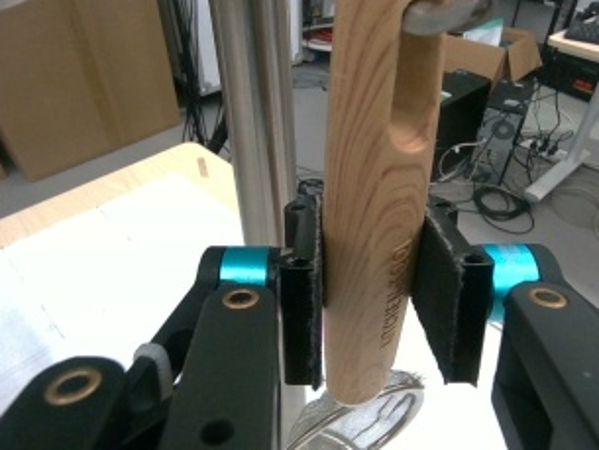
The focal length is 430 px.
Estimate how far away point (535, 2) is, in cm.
250.7
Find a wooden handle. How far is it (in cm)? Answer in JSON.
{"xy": [387, 63], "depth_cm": 7.4}
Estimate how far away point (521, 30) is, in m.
2.58
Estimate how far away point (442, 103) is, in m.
1.59
